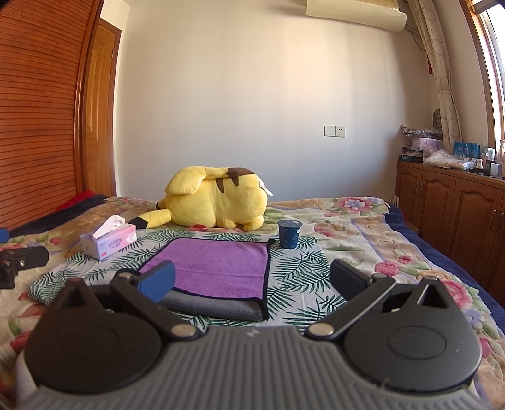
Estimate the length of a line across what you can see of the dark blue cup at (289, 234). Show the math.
Real size ≈ 5.4 cm
Edge pixels: (278, 233), (299, 235)
Size in the image = √((299 - 278)² + (235 - 233)²) = 21 px
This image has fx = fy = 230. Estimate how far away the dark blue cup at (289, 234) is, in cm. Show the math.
Depth = focal length × real size / size in the image = 230 × 5.4 / 21 = 59.1 cm
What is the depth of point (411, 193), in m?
1.48
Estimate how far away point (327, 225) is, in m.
0.83
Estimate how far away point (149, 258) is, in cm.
52.4
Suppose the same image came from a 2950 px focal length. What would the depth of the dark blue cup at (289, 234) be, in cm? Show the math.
Depth = focal length × real size / size in the image = 2950 × 5.4 / 21 = 758.6 cm
